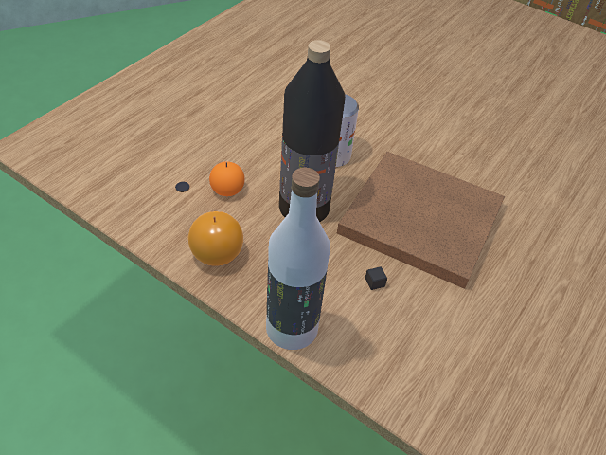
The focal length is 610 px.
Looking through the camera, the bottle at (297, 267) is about 72.4 cm away.
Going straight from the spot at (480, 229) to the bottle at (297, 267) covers 41.1 cm.
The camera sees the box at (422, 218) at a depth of 101.4 cm.
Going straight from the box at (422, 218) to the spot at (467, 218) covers 7.6 cm.
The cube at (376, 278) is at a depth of 92.8 cm.
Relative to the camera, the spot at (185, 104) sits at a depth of 121.6 cm.
